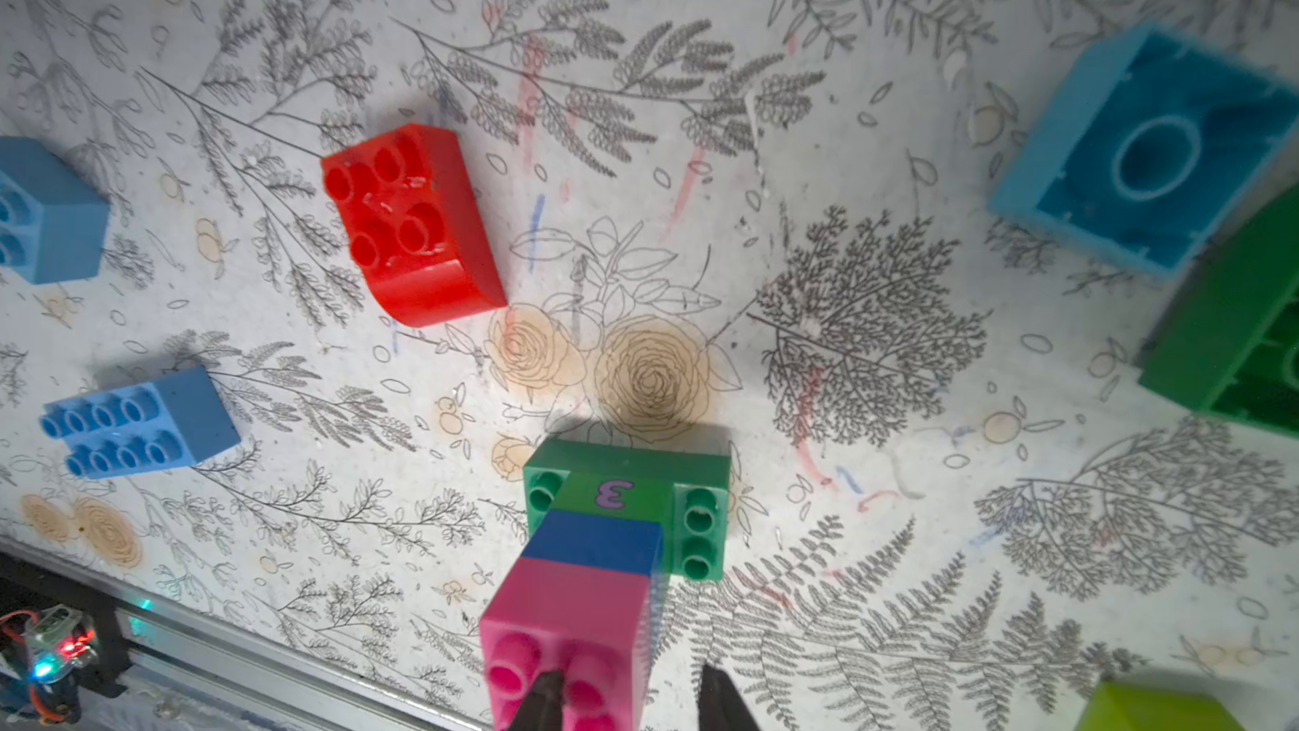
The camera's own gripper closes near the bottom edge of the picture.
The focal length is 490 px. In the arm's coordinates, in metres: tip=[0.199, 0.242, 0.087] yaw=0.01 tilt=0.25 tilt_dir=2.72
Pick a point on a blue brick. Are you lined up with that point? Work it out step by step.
Blue brick: at (591, 543)
Where the gripper would land: (632, 697)
Error right in the picture ≈ -0.015 m
Error up in the picture ≈ 0.013 m
Picture right, in the arm's axes = (cos(yaw), sin(yaw)) = (cos(0.01), sin(0.01)) = (1.000, 0.010)
Picture up, in the arm's axes = (-sin(yaw), cos(yaw)) = (-0.010, 1.000)
Move = error right × picture right + error up × picture up = -0.015 × (1.000, 0.010) + 0.013 × (-0.010, 1.000) = (-0.015, 0.013) m
Target = tip + move = (0.199, 0.242) + (-0.015, 0.013) = (0.184, 0.255) m
Distance to move = √((-0.015)² + 0.013²) = 0.01985 m
Lined up (within 0.02 m)? 0.01985 < 0.02, so yes
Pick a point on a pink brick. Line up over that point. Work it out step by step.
Pink brick: at (565, 624)
Where the gripper would land: (632, 697)
Error right in the picture ≈ -0.013 m
Error up in the picture ≈ 0.012 m
Picture right, in the arm's axes = (cos(yaw), sin(yaw)) = (cos(0.01), sin(0.01)) = (1.000, 0.010)
Picture up, in the arm's axes = (-sin(yaw), cos(yaw)) = (-0.010, 1.000)
Move = error right × picture right + error up × picture up = -0.013 × (1.000, 0.010) + 0.012 × (-0.010, 1.000) = (-0.013, 0.012) m
Target = tip + move = (0.199, 0.242) + (-0.013, 0.012) = (0.186, 0.254) m
Distance to move = √((-0.013)² + 0.012²) = 0.018 m
Lined up to begin with (within 0.02 m)? 0.018 < 0.02, so yes
